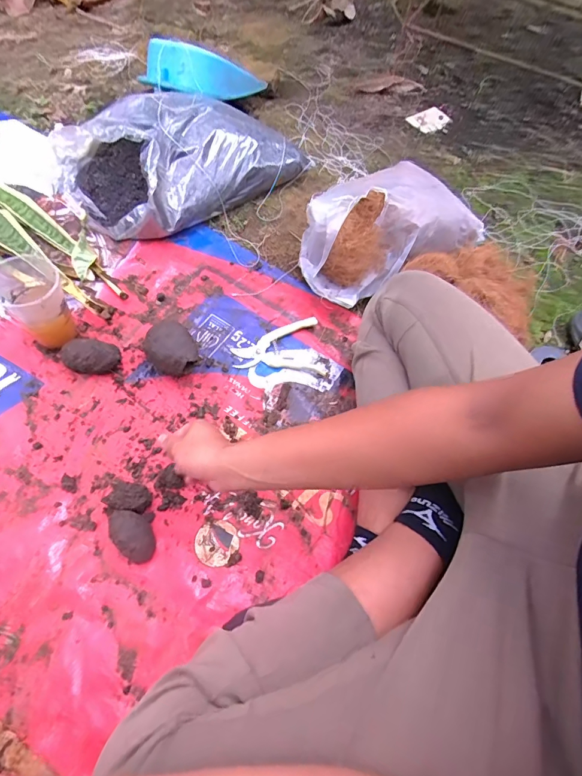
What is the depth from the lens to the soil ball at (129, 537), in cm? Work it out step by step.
Edges: (131, 511), (132, 563)
Actual size across the line of sight ≈ 6.8 cm
Size in the image = √((132 - 131)² + (563 - 511)²) = 52 px
Focal length ≈ 400 px
Depth = focal length · actual size / size in the image = 400 · 6.8 / 52 = 52.3 cm
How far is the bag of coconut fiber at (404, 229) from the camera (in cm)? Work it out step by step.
Edges: (300, 272), (454, 194)
Actual size across the line of sight ≈ 31.6 cm
Size in the image = √((454 - 300)² + (272 - 194)²) = 173 px
Depth = focal length · actual size / size in the image = 400 · 31.6 / 173 = 73.1 cm
